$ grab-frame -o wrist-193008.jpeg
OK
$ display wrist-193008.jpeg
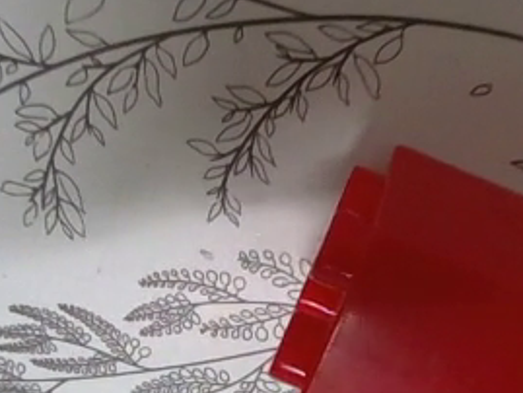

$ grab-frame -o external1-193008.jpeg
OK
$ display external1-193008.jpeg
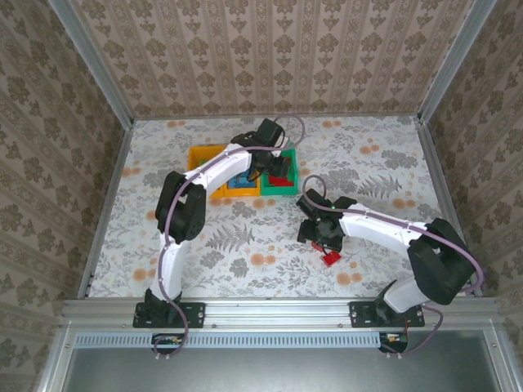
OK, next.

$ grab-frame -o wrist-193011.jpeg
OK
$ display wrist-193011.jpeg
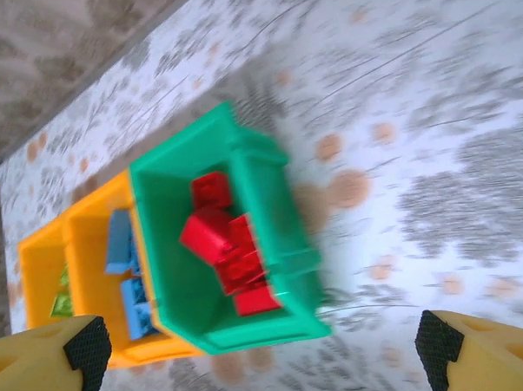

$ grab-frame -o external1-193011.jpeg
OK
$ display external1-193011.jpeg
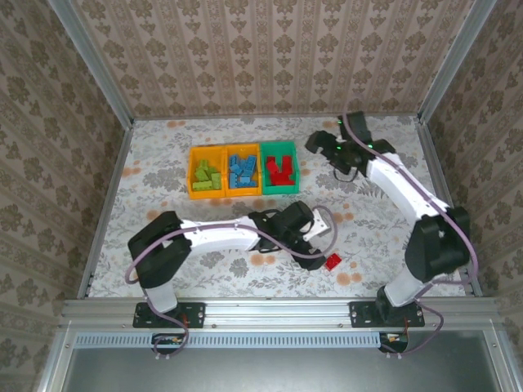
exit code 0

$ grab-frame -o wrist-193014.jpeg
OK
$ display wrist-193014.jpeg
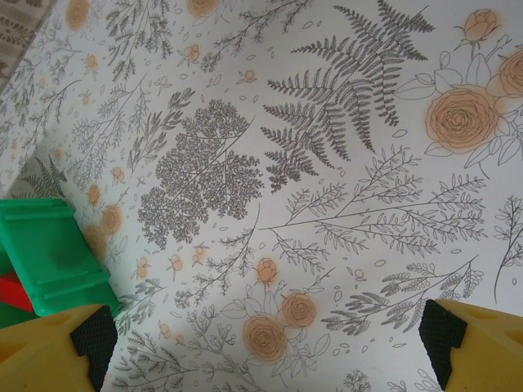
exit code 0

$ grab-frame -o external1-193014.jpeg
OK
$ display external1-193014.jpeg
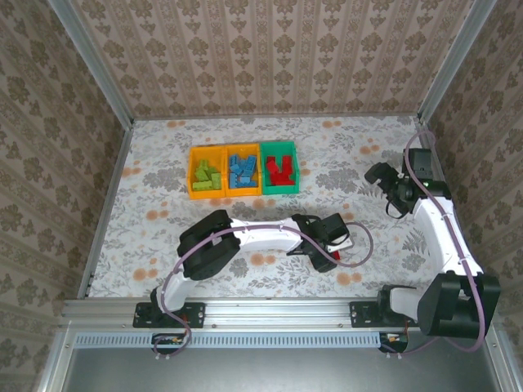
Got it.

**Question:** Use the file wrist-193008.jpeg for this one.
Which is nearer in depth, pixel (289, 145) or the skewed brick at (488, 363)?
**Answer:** Closer: the skewed brick at (488, 363)

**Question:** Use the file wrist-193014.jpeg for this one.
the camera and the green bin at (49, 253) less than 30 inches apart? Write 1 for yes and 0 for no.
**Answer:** 1

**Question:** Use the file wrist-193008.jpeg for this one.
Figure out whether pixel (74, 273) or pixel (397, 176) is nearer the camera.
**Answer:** Pixel (397, 176) is closer.

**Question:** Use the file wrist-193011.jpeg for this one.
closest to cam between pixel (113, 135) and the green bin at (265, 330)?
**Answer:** Closer: the green bin at (265, 330)

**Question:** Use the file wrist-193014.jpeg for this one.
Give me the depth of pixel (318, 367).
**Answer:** Its depth is about 9.5 inches.

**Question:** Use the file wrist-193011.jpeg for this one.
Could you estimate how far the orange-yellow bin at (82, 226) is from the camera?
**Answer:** About 14.3 inches from the camera.

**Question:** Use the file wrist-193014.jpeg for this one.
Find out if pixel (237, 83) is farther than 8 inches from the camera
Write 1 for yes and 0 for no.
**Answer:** 1

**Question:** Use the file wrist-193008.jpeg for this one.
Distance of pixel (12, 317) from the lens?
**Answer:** It's 5.6 inches away.

